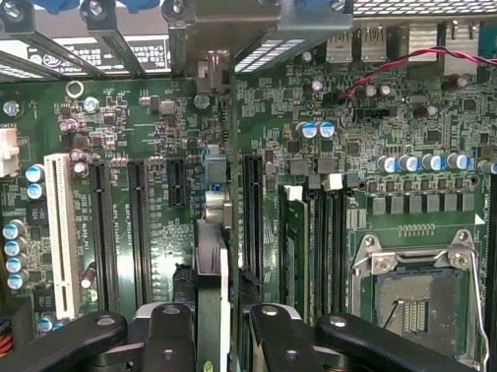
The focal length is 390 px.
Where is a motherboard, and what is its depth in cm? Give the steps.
Location: (349, 205)
Edges: (4, 212), (494, 210)
Size in the image = √((494 − 4)² + (212 − 210)²) = 490 px
True size ≈ 27.7 cm
Distance = focal length × true size / size in the image = 390 × 27.7 / 490 = 22.0 cm
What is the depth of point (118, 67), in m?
0.175
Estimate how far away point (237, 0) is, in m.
0.094
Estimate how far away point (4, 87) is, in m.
0.201
